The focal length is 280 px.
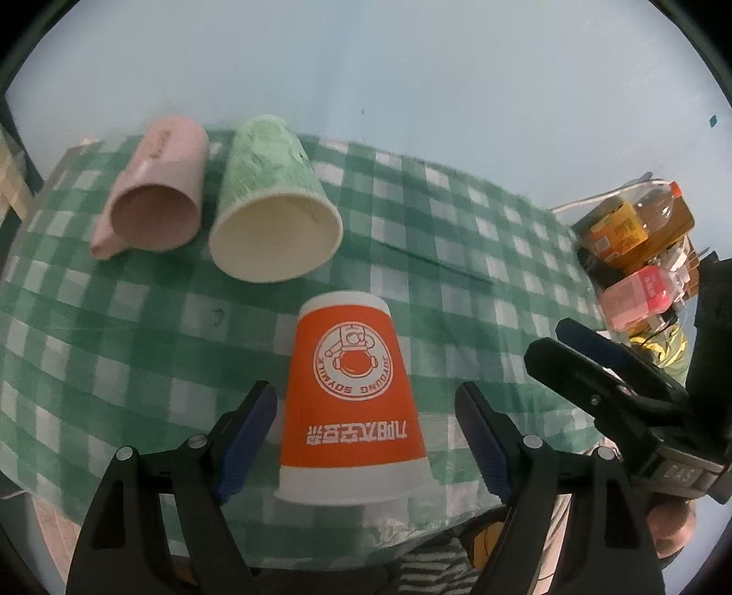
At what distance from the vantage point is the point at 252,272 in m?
0.190

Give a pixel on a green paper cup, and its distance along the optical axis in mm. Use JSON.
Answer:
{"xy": [270, 220], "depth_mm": 184}

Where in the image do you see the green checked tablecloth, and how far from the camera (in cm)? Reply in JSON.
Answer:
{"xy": [137, 320], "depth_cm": 15.7}

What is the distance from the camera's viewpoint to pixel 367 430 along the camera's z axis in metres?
0.109

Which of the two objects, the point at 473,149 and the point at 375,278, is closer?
the point at 375,278

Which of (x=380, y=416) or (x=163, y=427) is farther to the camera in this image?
(x=163, y=427)

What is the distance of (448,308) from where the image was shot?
0.831 ft

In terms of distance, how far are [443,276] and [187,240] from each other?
0.232 m

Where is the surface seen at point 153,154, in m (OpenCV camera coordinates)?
(-0.145, -0.106, 0.131)

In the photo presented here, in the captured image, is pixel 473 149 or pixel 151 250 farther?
pixel 473 149

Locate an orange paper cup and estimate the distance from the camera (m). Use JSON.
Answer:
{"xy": [352, 403], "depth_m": 0.115}

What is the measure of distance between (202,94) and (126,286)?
0.220 m

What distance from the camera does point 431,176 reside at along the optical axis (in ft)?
1.072

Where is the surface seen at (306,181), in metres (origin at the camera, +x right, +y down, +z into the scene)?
(-0.034, -0.076, 0.153)

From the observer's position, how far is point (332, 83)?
0.223m

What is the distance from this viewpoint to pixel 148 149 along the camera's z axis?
13.2 centimetres

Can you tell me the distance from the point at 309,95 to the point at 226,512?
0.379 meters

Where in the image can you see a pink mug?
(158, 188)

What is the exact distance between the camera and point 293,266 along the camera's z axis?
203 mm

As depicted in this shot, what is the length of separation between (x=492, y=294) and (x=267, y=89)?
33.1 cm

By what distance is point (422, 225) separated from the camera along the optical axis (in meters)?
0.283
